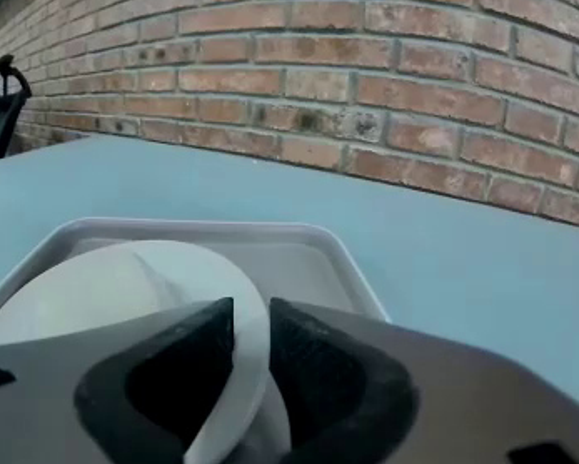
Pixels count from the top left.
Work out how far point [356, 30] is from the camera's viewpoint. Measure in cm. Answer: About 31.6cm
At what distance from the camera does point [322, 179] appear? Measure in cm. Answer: About 41.2cm
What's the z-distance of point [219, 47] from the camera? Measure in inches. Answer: About 15.0in
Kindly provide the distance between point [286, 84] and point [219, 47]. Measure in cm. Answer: About 15.7cm
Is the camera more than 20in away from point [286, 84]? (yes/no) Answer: No
